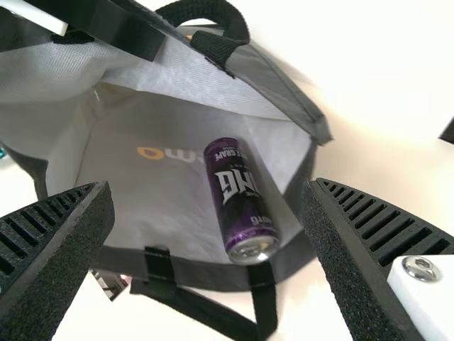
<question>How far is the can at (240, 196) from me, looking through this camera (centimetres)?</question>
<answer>around 29.9 cm</answer>
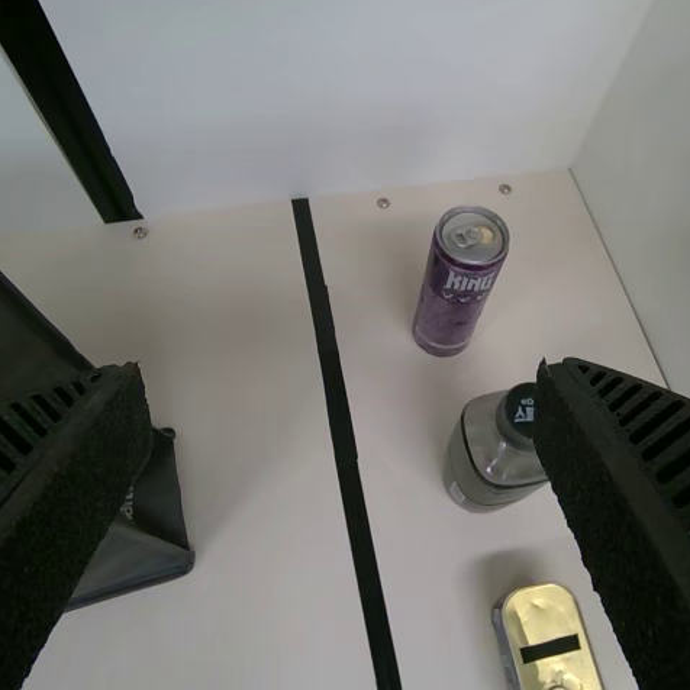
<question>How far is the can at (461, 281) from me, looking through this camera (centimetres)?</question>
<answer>around 42.3 cm</answer>
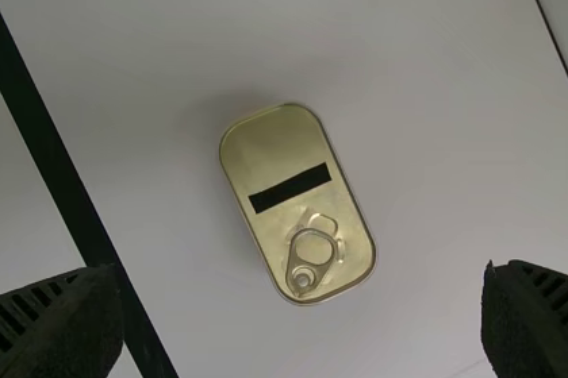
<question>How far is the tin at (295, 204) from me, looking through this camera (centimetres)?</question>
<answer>around 27.2 cm</answer>
